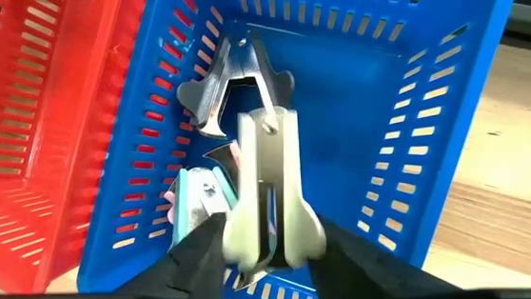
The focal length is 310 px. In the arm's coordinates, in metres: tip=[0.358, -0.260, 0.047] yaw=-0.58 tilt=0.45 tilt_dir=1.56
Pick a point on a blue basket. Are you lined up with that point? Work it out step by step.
Blue basket: at (405, 143)
Where the gripper would land: (269, 223)
Error right in the image ≈ 0.050 m
Error up in the image ≈ 0.029 m
Image right, in the arm's axes = (cos(yaw), sin(yaw)) = (cos(-0.58), sin(-0.58)) = (0.836, -0.548)
Image up, in the arm's axes = (-sin(yaw), cos(yaw)) = (0.548, 0.836)
Move = error right × image right + error up × image up = 0.050 × (0.836, -0.548) + 0.029 × (0.548, 0.836) = (0.058, -0.003) m
New position = tip + move = (0.358, -0.260) + (0.058, -0.003) = (0.416, -0.263) m
Distance to move = √(0.058² + (-0.003)²) = 0.058 m
Lined up (within 0.02 m)? 0.058 ≥ 0.02, so no
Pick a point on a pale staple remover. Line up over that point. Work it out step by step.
Pale staple remover: at (264, 186)
Where the gripper would land: (269, 223)
Error right in the image ≈ 0.000 m
Error up in the image ≈ 0.013 m
Image right, in the arm's axes = (cos(yaw), sin(yaw)) = (cos(-0.58), sin(-0.58)) = (0.836, -0.548)
Image up, in the arm's axes = (-sin(yaw), cos(yaw)) = (0.548, 0.836)
Move = error right × image right + error up × image up = 0.000 × (0.836, -0.548) + 0.013 × (0.548, 0.836) = (0.007, 0.011) m
New position = tip + move = (0.358, -0.260) + (0.007, 0.011) = (0.365, -0.249) m
Distance to move = √(0.007² + 0.011²) = 0.013 m
Already lined up (within 0.02 m)? 0.013 < 0.02, so yes
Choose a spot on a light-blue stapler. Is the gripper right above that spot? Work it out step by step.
Light-blue stapler: at (201, 194)
Where the gripper would land: (269, 223)
Error right in the image ≈ -0.032 m
Error up in the image ≈ 0.009 m
Image right, in the arm's axes = (cos(yaw), sin(yaw)) = (cos(-0.58), sin(-0.58)) = (0.836, -0.548)
Image up, in the arm's axes = (-sin(yaw), cos(yaw)) = (0.548, 0.836)
Move = error right × image right + error up × image up = -0.032 × (0.836, -0.548) + 0.009 × (0.548, 0.836) = (-0.022, 0.025) m
New position = tip + move = (0.358, -0.260) + (-0.022, 0.025) = (0.336, -0.235) m
Distance to move = √((-0.022)² + 0.025²) = 0.033 m
Lined up (within 0.02 m)? 0.033 ≥ 0.02, so no
